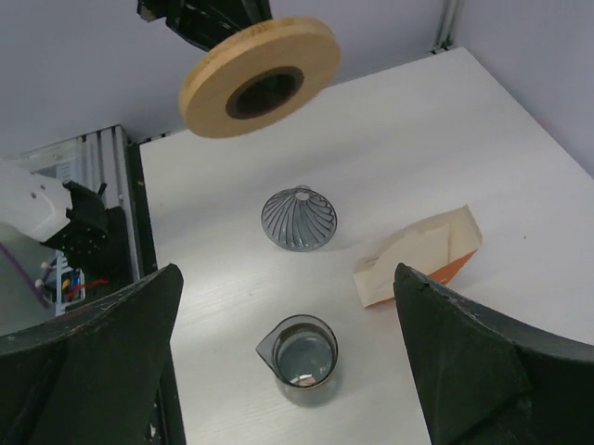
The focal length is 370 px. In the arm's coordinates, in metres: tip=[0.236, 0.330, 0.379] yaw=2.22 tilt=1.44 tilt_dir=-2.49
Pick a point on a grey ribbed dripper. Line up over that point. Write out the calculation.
Grey ribbed dripper: at (300, 222)
Spot straight below the gripper: (311, 395)
Gap right in the picture ≈ -0.010 m
Gap up in the picture ≈ 0.248 m
Picture right, in the arm's axes = (cos(yaw), sin(yaw)) = (cos(2.22), sin(2.22)) = (-0.605, 0.797)
Picture up, in the arm's axes = (-sin(yaw), cos(yaw)) = (-0.797, -0.605)
Move = gap right · picture right + gap up · picture up = -0.010 · (-0.605, 0.797) + 0.248 · (-0.797, -0.605) = (-0.192, -0.158) m
Goal = tip + move = (0.236, 0.330) + (-0.192, -0.158) = (0.044, 0.172) m
Distance to move = √((-0.192)² + (-0.158)²) = 0.249 m
Lined up to begin with (within 0.02 m)? 0.249 ≥ 0.02, so no
